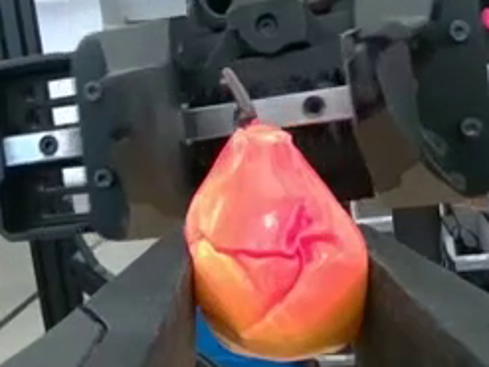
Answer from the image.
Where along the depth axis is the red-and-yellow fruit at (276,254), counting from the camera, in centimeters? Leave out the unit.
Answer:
8.9
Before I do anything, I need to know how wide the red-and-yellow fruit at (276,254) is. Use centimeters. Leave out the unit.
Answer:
2.5
